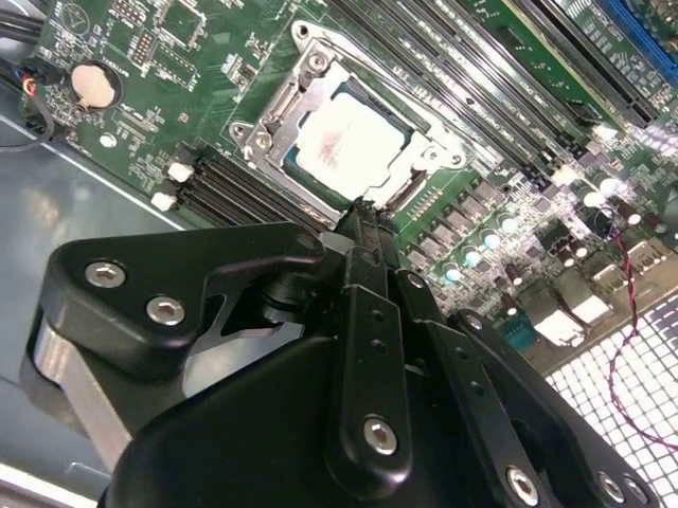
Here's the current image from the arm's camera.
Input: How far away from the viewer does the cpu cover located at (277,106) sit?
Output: It's 19.5 centimetres away.
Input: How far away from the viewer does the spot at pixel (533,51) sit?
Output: It's 16.2 centimetres away.
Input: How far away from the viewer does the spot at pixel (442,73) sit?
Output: It's 18.7 centimetres away.
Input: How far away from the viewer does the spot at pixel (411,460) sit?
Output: It's 6.2 centimetres away.
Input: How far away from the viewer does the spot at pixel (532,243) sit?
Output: It's 23.2 centimetres away.
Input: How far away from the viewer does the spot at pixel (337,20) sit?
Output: It's 17.9 centimetres away.
